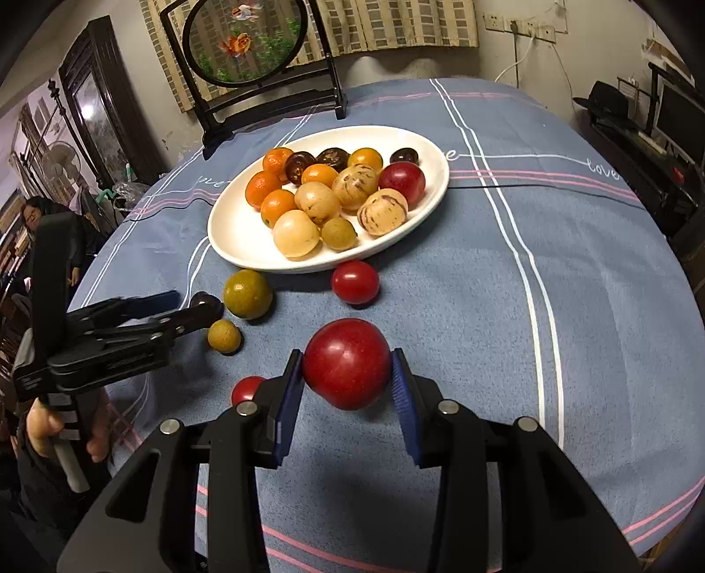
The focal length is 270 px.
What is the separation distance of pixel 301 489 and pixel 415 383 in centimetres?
9.5

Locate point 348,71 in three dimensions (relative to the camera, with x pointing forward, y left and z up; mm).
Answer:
(891, 2, 931)

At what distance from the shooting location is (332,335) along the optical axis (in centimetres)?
11.1

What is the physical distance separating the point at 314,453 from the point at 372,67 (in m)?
1.27

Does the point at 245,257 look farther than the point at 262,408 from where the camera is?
Yes

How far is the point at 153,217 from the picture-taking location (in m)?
0.39

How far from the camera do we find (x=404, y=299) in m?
0.18

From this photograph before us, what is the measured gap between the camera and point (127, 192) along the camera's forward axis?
95.5cm

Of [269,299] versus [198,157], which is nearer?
[269,299]

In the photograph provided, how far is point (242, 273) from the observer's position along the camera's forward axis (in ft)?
0.63

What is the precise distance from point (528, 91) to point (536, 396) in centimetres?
129.3

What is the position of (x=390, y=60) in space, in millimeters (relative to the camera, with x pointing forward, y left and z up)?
(828, -174, 957)

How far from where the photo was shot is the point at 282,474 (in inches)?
4.96

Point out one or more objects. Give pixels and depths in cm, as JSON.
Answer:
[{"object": "red plum", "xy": [346, 363], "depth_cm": 10.3}, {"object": "small yellow fruit", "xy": [224, 336], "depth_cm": 17.9}, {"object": "tomato", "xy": [354, 282], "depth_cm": 17.7}]

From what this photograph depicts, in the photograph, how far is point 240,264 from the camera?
0.20 metres

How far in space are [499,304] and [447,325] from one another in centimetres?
4.0

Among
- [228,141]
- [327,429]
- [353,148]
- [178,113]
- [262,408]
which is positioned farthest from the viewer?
[178,113]

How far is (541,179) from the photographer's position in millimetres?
222
